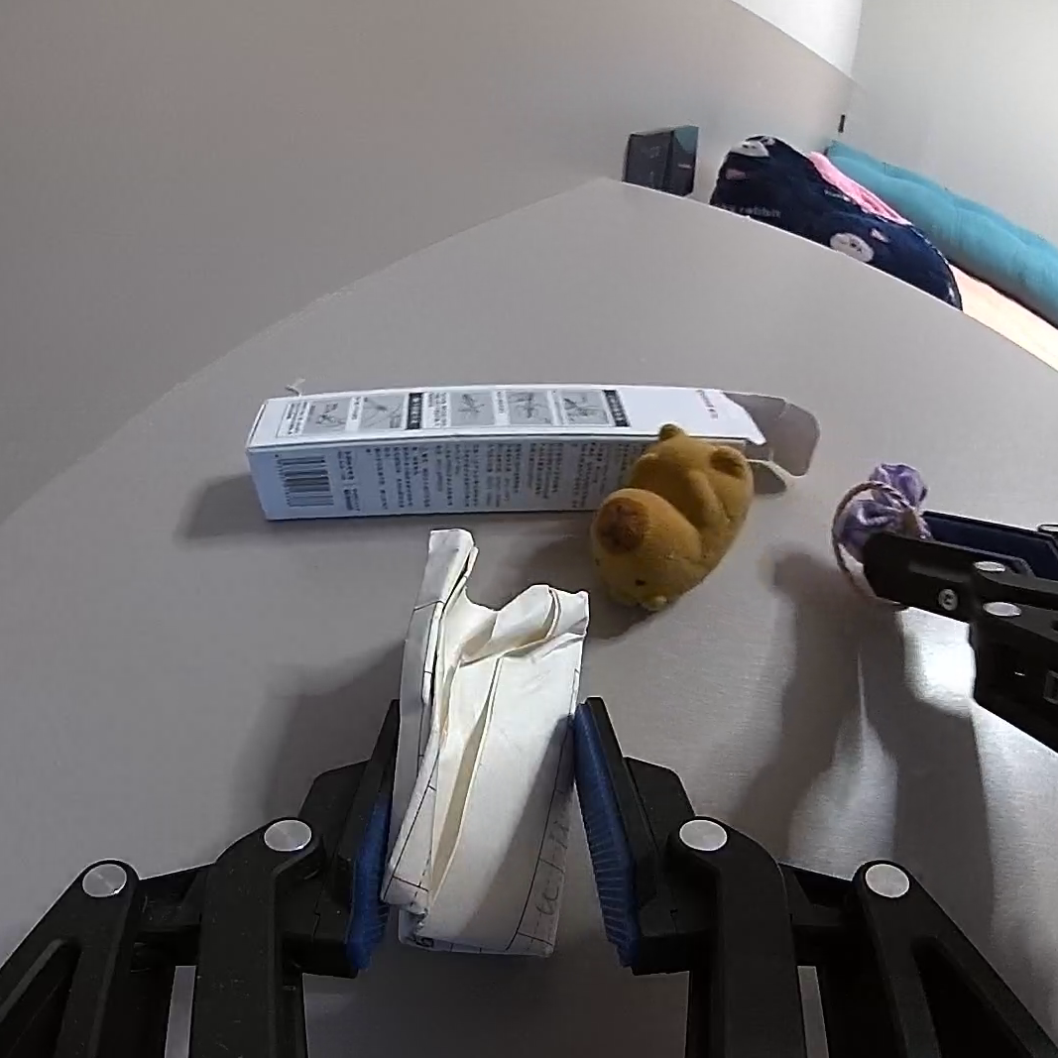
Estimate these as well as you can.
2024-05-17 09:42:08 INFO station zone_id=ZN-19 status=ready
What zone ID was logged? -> The logged zone ID is ZN-19.
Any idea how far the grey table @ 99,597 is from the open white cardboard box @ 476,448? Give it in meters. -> 0.119 meters
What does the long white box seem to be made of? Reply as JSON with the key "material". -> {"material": "cardboard"}
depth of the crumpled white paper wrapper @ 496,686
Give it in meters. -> 0.109 meters
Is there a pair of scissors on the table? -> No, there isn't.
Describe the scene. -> A black gripper with blue pads is around a folded, crumpled piece of white paper above a pale grey surface. Beyond it are a long white printed box and a small brown toy animal, while another gripper on the right holds a purple item with a cord. Dark blue, pink and teal soft items are in the background near a pale wall.
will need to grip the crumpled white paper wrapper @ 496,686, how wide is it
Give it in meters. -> 0.031 meters
